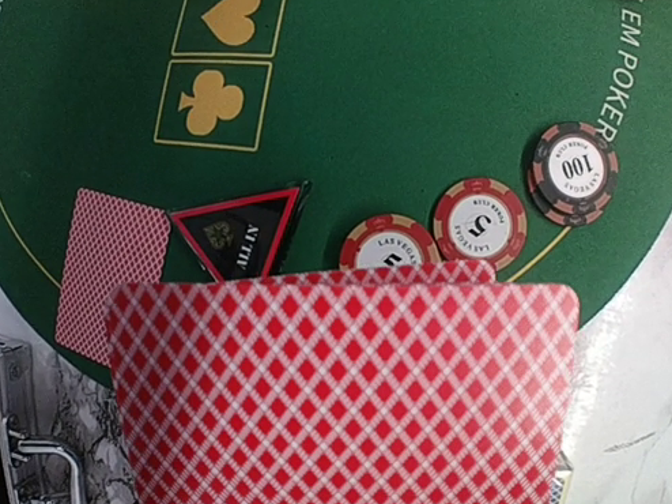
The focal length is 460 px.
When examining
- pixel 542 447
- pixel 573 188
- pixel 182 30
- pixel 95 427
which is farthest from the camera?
pixel 95 427

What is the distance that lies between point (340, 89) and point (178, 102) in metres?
0.080

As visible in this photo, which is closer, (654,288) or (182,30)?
(654,288)

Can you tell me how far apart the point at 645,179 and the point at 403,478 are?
186mm

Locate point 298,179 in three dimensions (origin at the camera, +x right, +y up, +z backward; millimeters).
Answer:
(-16, 32, -199)

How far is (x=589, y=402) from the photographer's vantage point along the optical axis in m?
0.183

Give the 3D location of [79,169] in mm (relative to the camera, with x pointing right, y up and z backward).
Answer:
(-138, 44, -218)

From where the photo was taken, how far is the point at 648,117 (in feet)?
0.563

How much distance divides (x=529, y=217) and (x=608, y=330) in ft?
0.212

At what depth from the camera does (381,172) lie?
0.193m

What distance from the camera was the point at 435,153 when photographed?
0.619 feet

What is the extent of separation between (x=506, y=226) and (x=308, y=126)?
96mm

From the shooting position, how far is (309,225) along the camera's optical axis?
19.9 cm

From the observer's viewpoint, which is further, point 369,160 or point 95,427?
point 95,427

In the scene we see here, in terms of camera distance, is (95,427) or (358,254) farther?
(95,427)

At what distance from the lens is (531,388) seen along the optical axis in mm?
54

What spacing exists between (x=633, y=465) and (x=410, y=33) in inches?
9.24

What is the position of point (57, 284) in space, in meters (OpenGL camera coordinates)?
(-0.155, -0.018, -0.223)

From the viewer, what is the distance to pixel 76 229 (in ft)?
0.718

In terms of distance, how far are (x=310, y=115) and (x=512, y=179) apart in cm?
9.2

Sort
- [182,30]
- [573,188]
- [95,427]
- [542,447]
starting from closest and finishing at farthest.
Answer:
1. [542,447]
2. [573,188]
3. [182,30]
4. [95,427]

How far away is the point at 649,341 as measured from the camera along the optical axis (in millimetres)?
177

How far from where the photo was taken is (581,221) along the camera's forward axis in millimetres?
176
